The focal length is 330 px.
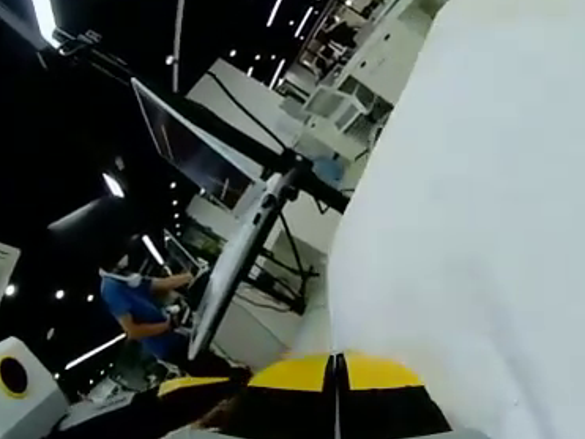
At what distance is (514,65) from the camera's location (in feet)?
0.880

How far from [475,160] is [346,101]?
295.8 cm

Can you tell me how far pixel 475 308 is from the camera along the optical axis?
0.175m

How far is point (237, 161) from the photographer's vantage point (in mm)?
411

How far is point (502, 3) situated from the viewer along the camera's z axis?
0.375 metres

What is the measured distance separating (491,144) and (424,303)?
0.151 meters

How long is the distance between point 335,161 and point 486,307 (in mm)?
3975

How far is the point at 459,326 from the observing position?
17.9 centimetres

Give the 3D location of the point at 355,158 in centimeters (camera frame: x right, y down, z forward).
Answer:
(68.5, -66.6, 356.7)

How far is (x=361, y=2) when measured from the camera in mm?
4676

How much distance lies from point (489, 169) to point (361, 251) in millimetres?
198

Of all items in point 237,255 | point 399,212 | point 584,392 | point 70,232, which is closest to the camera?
point 584,392

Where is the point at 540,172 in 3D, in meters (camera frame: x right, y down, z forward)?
(0.160, -0.030, 0.173)

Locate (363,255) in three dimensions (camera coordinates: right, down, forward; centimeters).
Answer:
(8.4, 4.2, 38.8)

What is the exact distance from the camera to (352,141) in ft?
11.092

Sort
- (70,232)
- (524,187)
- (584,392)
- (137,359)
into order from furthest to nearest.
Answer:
(137,359), (70,232), (524,187), (584,392)

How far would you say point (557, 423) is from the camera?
0.082m

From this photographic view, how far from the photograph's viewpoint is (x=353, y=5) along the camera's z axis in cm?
472.3

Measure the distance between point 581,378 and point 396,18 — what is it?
266.3 centimetres

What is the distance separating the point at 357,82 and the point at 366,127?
18.91 inches

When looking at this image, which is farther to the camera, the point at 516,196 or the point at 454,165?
the point at 454,165

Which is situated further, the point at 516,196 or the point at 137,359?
the point at 137,359

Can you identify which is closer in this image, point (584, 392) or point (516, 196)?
point (584, 392)
